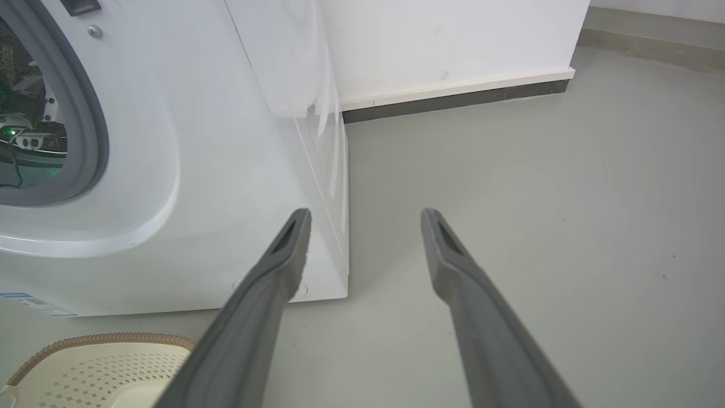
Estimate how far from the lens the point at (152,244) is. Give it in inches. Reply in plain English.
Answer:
Along the camera's viewing axis, the point at (152,244) is 13.2 inches out.
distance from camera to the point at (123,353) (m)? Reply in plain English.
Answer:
Along the camera's viewing axis, the point at (123,353) is 0.378 meters out.
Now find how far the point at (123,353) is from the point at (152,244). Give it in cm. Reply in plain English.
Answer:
The actual distance between the point at (152,244) and the point at (123,353) is close to 18.6 centimeters.
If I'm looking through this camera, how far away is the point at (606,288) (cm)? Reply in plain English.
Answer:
The camera sees the point at (606,288) at a depth of 45.4 centimeters.
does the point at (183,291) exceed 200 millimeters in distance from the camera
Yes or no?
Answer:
Yes.
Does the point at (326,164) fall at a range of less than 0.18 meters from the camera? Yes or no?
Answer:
No.
